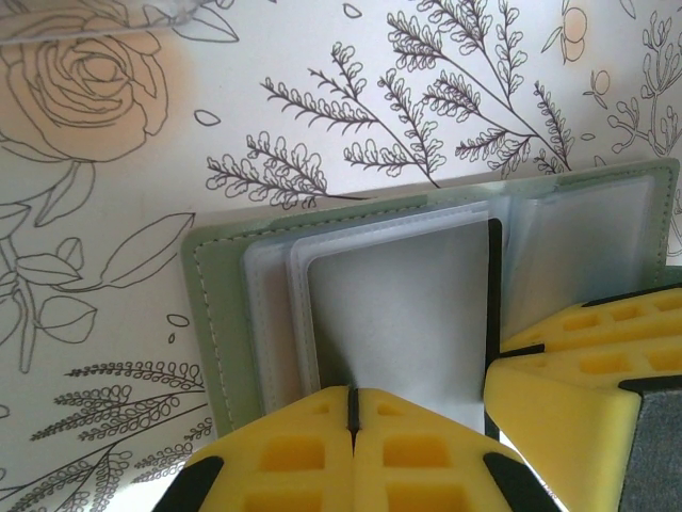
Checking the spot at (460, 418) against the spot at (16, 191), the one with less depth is the spot at (16, 191).
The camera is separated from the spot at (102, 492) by 9cm.
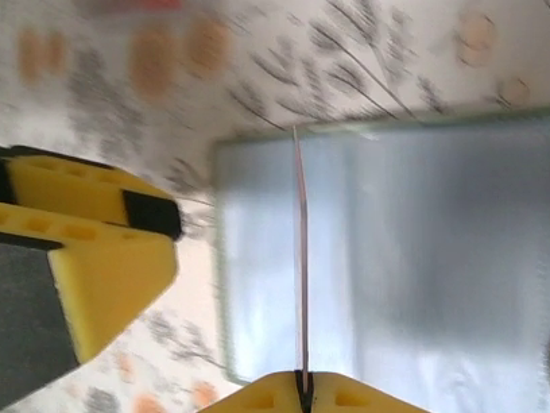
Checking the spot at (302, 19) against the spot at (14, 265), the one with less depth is the spot at (14, 265).
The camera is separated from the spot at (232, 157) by 22cm.
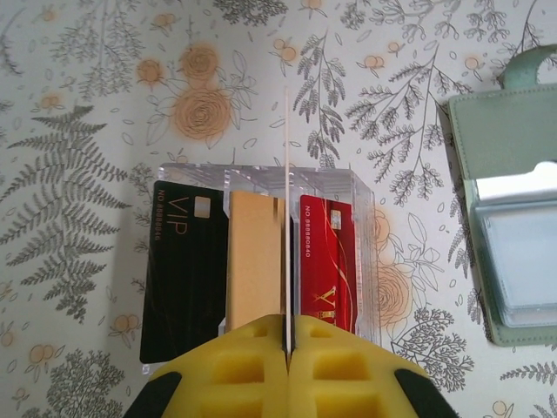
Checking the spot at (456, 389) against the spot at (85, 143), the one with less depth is the spot at (456, 389).
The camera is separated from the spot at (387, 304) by 21cm.
